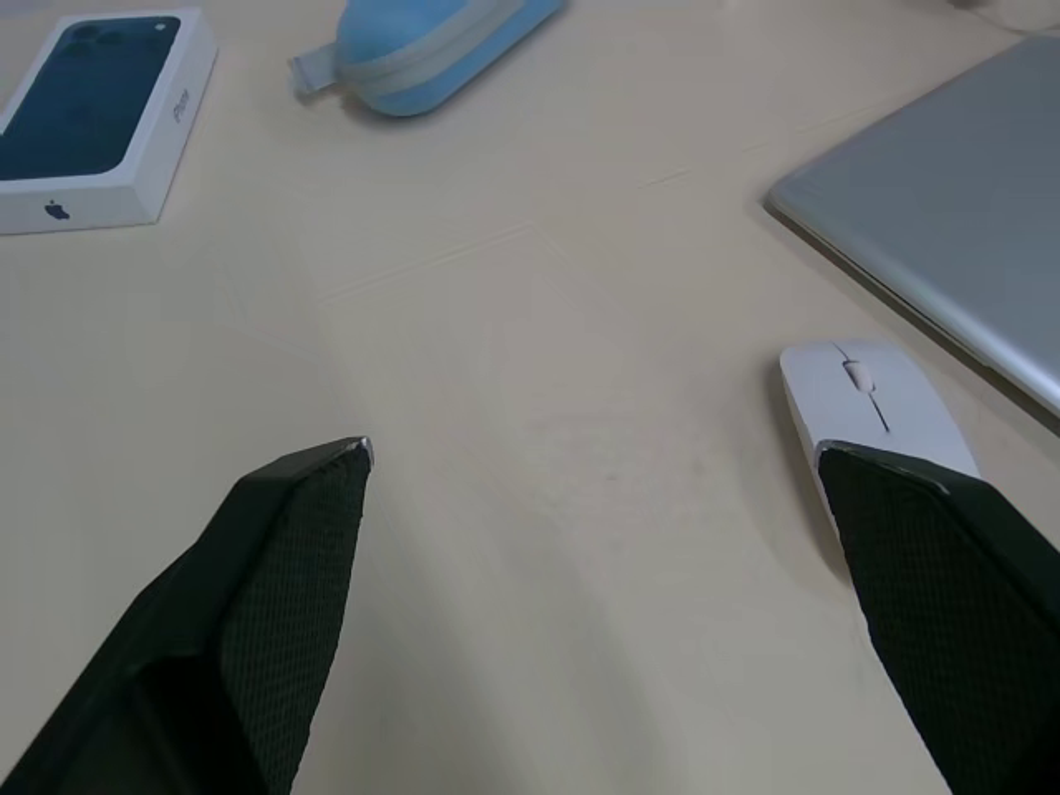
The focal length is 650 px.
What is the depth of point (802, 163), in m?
0.360
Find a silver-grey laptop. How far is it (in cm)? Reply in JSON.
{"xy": [878, 206], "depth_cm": 31.1}
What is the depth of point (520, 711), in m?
0.207
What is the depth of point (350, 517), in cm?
9.3
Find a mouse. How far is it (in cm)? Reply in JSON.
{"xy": [855, 390], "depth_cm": 25.5}
